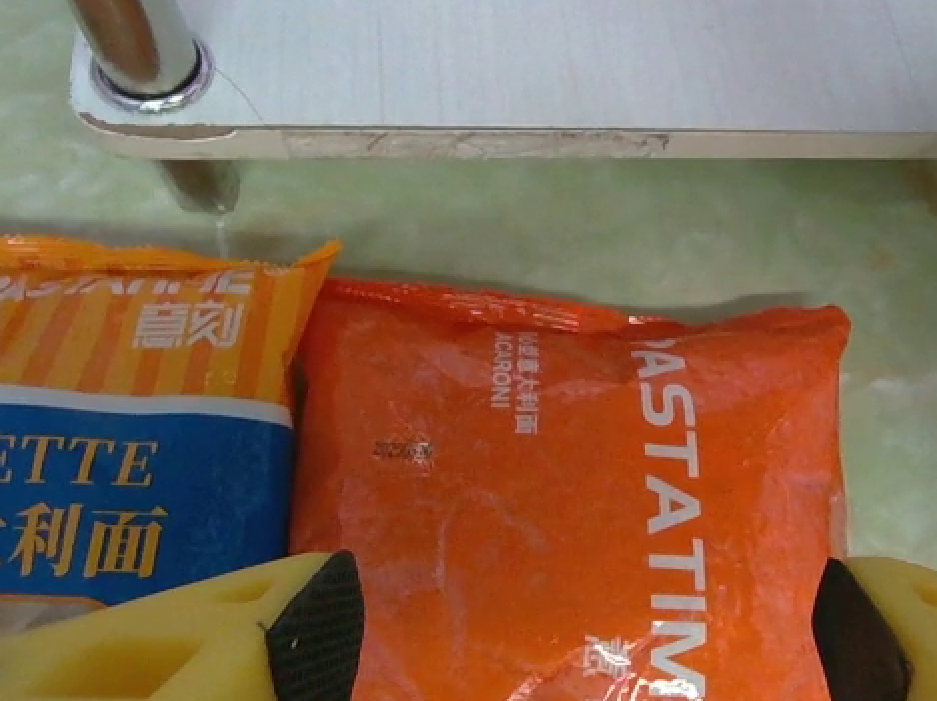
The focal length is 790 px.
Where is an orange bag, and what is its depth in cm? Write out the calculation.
Position in the image: (566, 484)
Opposite edges: (292, 529), (842, 529)
Size in the image = 842 - 292 = 550 px
Physical size: about 15.8 cm
Depth = focal length * physical size / size in the image = 790 * 15.8 / 550 = 22.7 cm
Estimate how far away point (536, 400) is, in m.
0.22
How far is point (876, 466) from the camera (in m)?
0.29
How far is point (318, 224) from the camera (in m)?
0.28
